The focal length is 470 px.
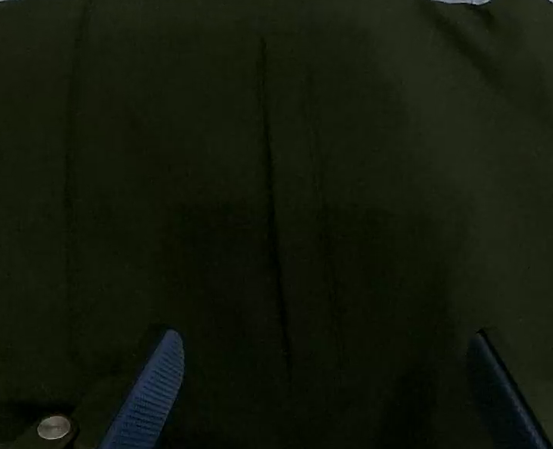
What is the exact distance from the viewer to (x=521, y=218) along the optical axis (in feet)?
0.546

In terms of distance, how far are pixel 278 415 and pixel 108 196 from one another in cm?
8.1

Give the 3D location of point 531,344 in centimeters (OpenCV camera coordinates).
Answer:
(9.0, 4.4, 14.9)

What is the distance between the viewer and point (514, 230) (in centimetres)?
16.3

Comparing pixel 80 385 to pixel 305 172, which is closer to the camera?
pixel 80 385

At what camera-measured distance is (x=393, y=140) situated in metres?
0.164

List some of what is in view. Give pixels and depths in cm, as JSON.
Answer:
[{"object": "black pants", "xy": [321, 187], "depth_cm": 15.2}]

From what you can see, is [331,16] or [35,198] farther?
[331,16]

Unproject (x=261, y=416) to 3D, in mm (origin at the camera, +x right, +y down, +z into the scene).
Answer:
(-5, 54, 127)

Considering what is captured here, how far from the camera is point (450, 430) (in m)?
0.133

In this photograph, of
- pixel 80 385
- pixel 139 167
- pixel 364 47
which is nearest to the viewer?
pixel 80 385

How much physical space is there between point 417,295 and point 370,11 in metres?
0.121

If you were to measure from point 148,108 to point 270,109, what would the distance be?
0.041m

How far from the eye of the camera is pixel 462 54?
19.6 centimetres

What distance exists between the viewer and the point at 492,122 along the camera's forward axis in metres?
0.182

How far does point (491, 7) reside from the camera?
0.218 meters

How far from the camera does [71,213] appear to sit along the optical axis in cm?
13.2

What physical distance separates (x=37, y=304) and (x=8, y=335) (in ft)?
0.042
